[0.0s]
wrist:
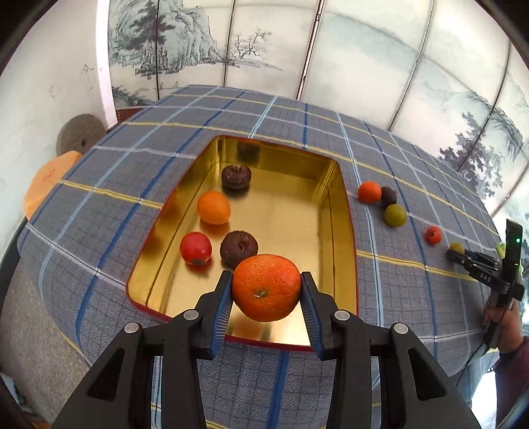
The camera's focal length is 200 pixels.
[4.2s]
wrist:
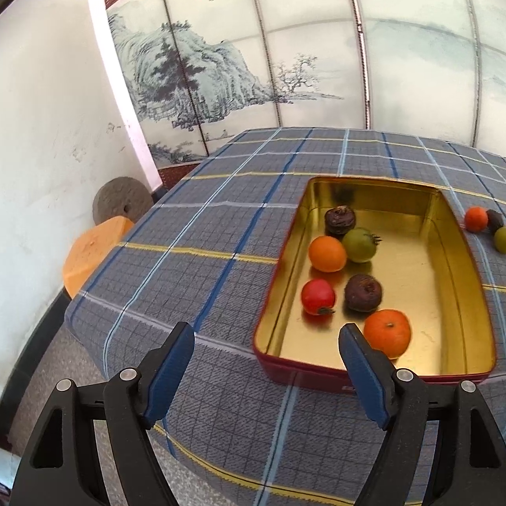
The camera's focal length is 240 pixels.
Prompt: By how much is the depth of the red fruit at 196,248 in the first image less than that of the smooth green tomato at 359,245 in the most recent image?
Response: 4.6 cm

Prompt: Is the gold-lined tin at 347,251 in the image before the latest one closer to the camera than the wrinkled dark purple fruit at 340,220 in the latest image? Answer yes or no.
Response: yes

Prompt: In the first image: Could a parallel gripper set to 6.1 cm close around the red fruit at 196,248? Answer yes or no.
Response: yes

